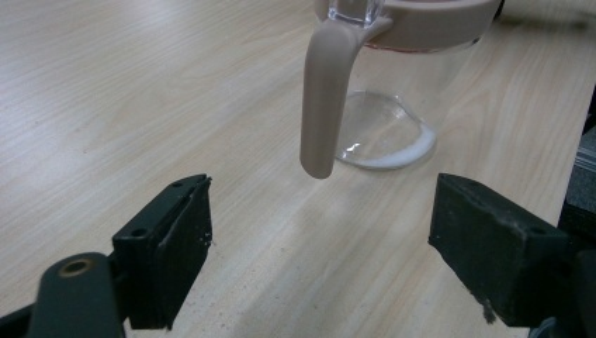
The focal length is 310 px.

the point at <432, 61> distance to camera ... 13.4 cm.
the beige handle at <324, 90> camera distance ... 11.4 cm.
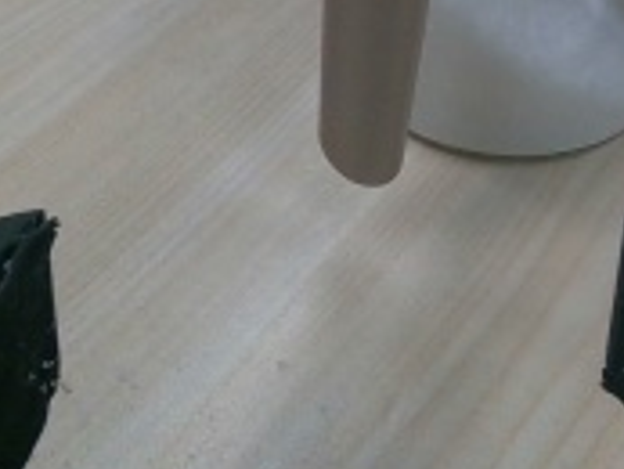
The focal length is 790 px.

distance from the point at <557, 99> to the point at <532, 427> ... 7.1 cm.
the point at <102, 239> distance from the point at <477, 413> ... 8.7 cm.
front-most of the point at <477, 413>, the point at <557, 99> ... The point at <477, 413>.
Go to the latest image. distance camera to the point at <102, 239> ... 17.3 cm.
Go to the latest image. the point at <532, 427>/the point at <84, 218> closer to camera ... The point at <532, 427>.
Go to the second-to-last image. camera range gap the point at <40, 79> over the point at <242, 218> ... 8.1 cm.
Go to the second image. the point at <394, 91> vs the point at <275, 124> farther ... The point at <275, 124>.
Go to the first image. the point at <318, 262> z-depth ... 14.5 cm.
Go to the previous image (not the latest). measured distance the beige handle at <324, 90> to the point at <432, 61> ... 5.6 cm.
